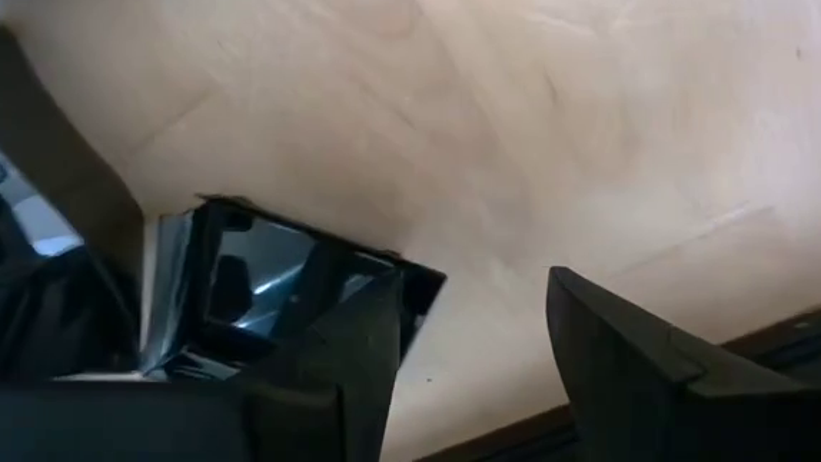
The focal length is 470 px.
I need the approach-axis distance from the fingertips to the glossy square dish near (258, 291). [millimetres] Around 9 mm.
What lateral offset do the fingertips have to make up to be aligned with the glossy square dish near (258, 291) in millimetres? 54 mm left.
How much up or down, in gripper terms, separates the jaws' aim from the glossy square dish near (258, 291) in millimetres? 7 mm down.
